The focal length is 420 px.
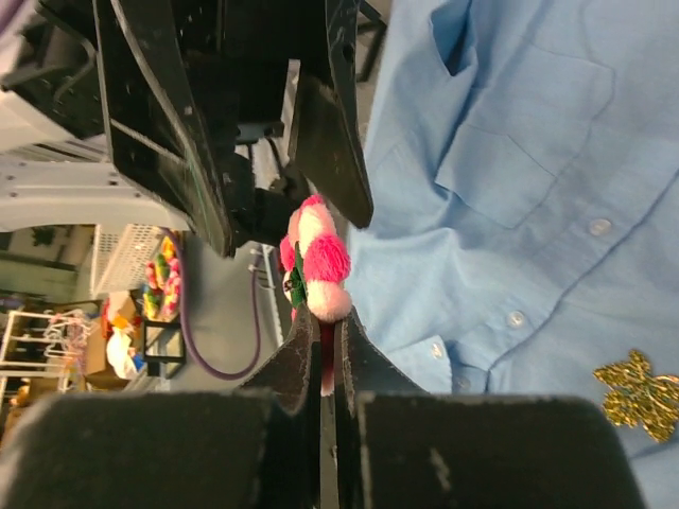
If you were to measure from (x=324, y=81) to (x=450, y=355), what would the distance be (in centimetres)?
21.3

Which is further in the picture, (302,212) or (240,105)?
(240,105)

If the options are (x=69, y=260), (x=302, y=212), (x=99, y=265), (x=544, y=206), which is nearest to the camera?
(x=302, y=212)

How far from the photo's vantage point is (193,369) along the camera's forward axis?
26.10 inches

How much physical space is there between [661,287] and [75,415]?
265mm

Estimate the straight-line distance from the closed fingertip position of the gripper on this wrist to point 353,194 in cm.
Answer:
5.8

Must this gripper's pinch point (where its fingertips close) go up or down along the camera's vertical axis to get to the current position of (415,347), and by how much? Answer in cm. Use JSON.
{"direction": "down", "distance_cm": 5.0}

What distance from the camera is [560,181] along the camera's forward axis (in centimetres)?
27.6

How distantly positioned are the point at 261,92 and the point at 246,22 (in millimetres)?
34

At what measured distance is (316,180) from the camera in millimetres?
204

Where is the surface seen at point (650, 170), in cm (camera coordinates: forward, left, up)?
(23.9, -18.2, 5.0)

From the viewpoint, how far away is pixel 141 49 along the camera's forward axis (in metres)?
0.141

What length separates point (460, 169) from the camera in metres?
0.325

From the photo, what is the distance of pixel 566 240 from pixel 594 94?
10.2 cm

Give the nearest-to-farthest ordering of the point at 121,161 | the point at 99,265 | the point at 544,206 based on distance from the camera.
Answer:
the point at 121,161 < the point at 544,206 < the point at 99,265

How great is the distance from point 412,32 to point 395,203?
148mm

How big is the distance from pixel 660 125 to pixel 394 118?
0.599 feet

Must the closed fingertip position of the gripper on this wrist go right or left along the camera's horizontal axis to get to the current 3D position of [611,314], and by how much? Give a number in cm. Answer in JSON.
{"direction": "right", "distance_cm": 15.6}

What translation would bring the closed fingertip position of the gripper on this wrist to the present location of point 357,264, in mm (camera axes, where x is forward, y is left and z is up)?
(226, -19, 13)

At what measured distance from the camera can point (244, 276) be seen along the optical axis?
59.9cm

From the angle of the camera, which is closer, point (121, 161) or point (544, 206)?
point (121, 161)

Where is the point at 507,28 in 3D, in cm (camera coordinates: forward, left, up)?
(32.9, -13.6, 18.2)

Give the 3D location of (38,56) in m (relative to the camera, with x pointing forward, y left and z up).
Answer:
(0.258, 0.188, 0.125)

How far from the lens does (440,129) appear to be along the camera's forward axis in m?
0.339

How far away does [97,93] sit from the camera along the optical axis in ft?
0.834

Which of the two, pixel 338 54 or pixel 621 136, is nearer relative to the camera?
pixel 338 54

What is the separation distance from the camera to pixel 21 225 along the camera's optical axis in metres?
0.406
